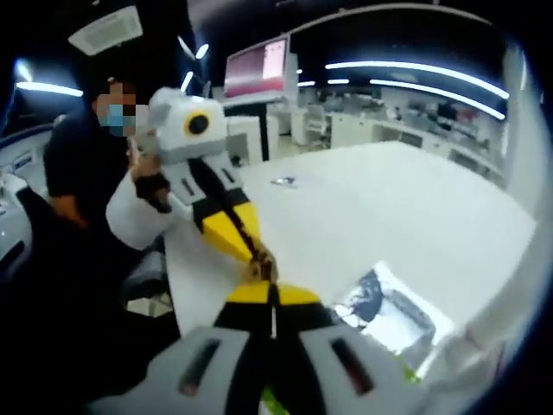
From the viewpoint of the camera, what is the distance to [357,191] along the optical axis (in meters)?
0.32

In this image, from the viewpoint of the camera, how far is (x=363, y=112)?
3791 millimetres

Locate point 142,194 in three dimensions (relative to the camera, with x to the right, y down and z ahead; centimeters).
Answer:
(-14.9, -1.1, 16.3)

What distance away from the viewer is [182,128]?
14.6 cm

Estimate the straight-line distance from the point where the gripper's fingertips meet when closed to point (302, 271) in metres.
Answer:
0.06

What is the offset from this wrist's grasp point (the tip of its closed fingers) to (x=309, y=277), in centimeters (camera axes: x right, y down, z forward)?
(2.4, 1.7, 4.3)

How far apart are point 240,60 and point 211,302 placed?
0.82 meters

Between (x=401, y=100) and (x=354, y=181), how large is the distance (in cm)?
475.4

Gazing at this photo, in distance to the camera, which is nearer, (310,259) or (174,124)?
(174,124)

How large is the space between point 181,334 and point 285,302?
0.11 meters

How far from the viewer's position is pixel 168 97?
141 mm

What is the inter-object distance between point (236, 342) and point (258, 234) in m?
0.10

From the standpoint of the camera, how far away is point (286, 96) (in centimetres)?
49.8

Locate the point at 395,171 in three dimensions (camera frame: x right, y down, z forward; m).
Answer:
(0.334, -0.093, 0.417)

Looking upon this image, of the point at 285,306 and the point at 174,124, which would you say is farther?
the point at 174,124

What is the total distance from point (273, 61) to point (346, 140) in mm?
2528

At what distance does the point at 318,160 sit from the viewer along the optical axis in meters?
0.49

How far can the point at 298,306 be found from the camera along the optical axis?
0.265 ft

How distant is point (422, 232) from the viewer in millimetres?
207

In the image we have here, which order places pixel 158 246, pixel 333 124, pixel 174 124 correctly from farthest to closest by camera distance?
1. pixel 333 124
2. pixel 158 246
3. pixel 174 124

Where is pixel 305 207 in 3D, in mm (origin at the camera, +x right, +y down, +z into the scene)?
(48, 4, 283)

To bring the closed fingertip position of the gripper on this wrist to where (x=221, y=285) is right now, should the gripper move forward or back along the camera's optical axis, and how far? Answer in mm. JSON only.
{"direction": "forward", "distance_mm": 36}

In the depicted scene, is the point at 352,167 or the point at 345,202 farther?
the point at 352,167

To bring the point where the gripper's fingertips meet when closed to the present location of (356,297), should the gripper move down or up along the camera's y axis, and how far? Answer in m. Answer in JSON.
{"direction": "down", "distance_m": 0.031}

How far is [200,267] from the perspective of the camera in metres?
0.18

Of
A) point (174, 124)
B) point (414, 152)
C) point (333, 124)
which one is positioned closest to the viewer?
point (174, 124)

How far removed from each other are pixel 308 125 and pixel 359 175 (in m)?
3.35
